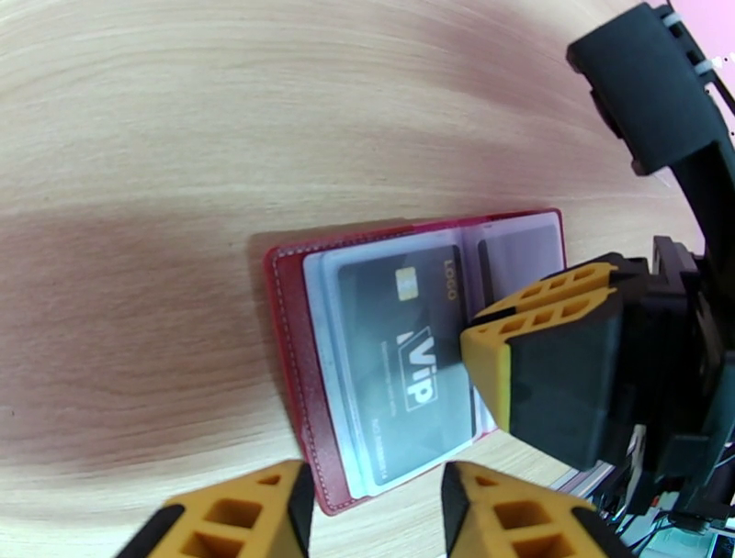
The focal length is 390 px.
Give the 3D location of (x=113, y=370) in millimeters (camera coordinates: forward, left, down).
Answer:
(99, 81, 26)

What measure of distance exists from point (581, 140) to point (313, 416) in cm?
22.6

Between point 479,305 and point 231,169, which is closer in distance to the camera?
point 231,169

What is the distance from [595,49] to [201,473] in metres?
0.178

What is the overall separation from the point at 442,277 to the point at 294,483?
94 millimetres

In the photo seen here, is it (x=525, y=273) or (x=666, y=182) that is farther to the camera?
(x=666, y=182)

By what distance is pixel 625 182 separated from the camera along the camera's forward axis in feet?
0.808

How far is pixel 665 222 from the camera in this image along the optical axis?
0.998 ft

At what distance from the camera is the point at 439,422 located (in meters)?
0.149

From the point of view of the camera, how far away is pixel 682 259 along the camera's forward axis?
0.105 metres

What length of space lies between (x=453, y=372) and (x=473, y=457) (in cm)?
5.9

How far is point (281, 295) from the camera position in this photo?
0.384 feet

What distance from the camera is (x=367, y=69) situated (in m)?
0.136

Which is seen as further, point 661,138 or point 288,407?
point 288,407

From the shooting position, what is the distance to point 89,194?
92 mm

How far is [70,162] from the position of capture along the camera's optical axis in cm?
8.7

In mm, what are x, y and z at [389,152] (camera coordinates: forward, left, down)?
(142, -7, -51)
